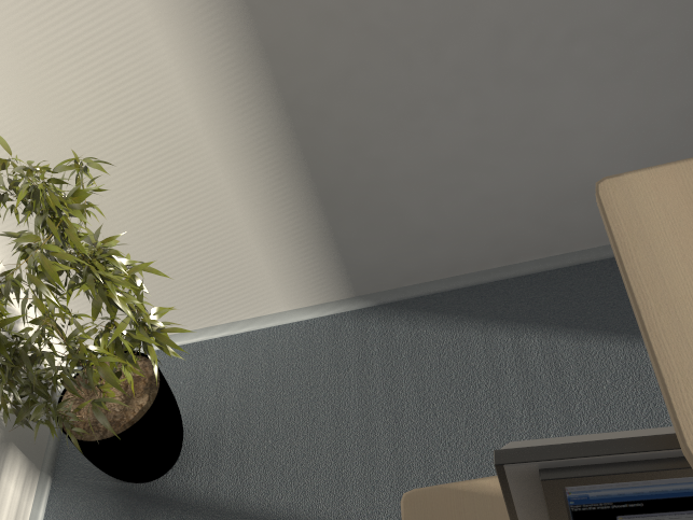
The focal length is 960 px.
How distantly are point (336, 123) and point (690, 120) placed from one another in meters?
0.99

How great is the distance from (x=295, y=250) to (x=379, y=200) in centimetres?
33

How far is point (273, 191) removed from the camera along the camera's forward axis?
2859 millimetres

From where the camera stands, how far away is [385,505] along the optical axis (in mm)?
2626

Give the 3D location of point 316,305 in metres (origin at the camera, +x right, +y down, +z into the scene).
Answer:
(-0.10, 0.15, 3.20)

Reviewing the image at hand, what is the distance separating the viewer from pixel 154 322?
8.47 ft

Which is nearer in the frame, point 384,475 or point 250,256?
point 384,475

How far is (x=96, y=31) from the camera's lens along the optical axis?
2.47 metres

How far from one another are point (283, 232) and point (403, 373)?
1.87ft

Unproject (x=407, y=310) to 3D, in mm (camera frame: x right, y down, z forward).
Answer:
(198, 164, 3118)

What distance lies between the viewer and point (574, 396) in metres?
2.72

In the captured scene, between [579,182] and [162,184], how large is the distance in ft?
4.07

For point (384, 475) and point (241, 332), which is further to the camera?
point (241, 332)

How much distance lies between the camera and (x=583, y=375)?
2.76 m

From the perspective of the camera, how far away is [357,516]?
2626 millimetres

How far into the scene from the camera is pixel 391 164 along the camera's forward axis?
2.80 metres

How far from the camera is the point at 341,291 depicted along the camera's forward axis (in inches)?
124

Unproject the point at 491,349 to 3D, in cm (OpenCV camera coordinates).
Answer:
(44, 27, 292)

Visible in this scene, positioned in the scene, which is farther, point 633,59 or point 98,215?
point 98,215

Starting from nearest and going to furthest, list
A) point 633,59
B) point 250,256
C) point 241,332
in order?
point 633,59
point 250,256
point 241,332

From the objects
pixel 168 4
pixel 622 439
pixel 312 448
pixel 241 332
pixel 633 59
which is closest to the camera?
pixel 622 439

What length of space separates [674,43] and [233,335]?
1647 mm

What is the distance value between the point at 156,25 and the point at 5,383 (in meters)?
1.03
